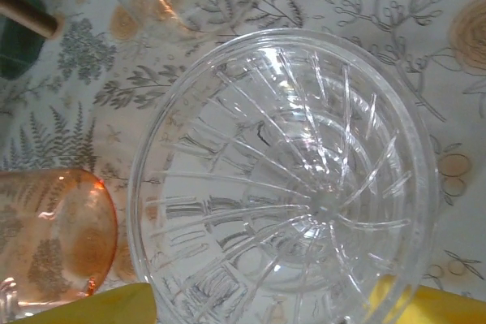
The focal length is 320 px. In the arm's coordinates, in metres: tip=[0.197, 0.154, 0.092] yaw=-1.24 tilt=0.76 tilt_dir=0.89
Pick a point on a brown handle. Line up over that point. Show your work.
Brown handle: pixel (15, 8)
Going straight down, the gripper lands at: (334, 269)
Offset right in the image ≈ -0.236 m
Offset up in the image ≈ 0.200 m
Image right, in the arm's axes = (cos(yaw), sin(yaw)) = (cos(-1.24), sin(-1.24)) = (0.325, -0.946)
Image up, in the arm's axes = (-sin(yaw), cos(yaw)) = (0.946, 0.325)
Move = offset right × image right + offset up × image up = -0.236 × (0.325, -0.946) + 0.200 × (0.946, 0.325) = (0.113, 0.288) m
New position = tip + move = (0.197, 0.154) + (0.113, 0.288) = (0.310, 0.442) m
Length of the move = √(0.113² + 0.288²) = 0.309 m
Already lined up (within 0.02 m)? 0.309 ≥ 0.02, so no
